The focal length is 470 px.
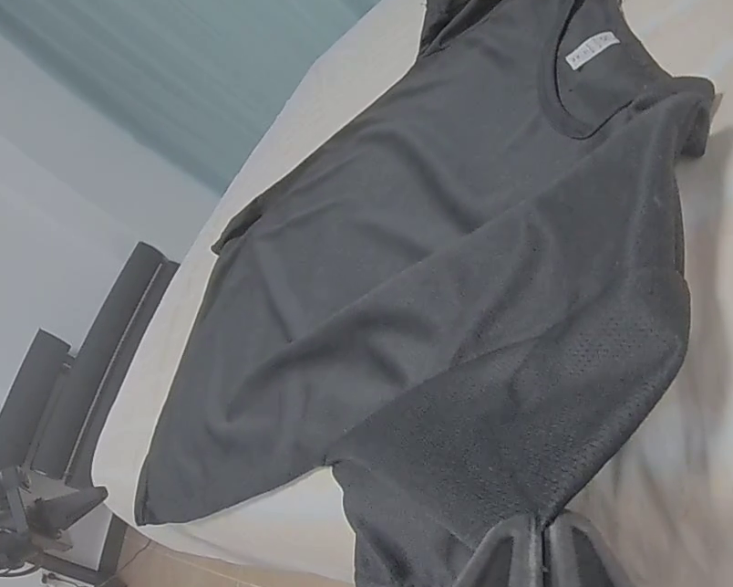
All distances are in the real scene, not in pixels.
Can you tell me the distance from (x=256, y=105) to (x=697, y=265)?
8.073 ft

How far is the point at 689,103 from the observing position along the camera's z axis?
0.127 metres

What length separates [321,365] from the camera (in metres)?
0.276

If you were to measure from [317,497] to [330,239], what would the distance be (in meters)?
0.197

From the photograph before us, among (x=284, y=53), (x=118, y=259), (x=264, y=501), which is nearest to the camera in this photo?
(x=264, y=501)

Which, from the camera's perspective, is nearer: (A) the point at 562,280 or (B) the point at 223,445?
(A) the point at 562,280

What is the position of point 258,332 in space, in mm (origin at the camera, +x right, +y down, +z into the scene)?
(-87, 31, 392)

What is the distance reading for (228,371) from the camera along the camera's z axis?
0.407 meters

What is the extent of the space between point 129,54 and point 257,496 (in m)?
2.502

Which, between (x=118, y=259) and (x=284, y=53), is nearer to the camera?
(x=284, y=53)

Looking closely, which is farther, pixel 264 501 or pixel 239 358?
pixel 239 358

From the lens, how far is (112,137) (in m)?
2.466

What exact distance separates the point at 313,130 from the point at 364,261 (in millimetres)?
530

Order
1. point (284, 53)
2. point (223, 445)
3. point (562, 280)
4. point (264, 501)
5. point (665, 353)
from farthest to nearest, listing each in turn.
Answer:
point (284, 53) → point (223, 445) → point (264, 501) → point (562, 280) → point (665, 353)

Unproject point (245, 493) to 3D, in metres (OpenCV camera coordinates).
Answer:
(-0.082, 0.125, 0.302)

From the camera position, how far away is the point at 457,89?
1.170 ft

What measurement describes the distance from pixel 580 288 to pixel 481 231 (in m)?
0.070

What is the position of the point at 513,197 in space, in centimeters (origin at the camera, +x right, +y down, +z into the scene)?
(6.7, -4.5, 21.1)

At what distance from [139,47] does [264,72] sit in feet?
2.120

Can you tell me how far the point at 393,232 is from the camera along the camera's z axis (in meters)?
0.292

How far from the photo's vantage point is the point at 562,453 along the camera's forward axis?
10.7 cm

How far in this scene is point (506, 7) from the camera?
376 mm

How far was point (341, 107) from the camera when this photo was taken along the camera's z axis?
0.692 metres
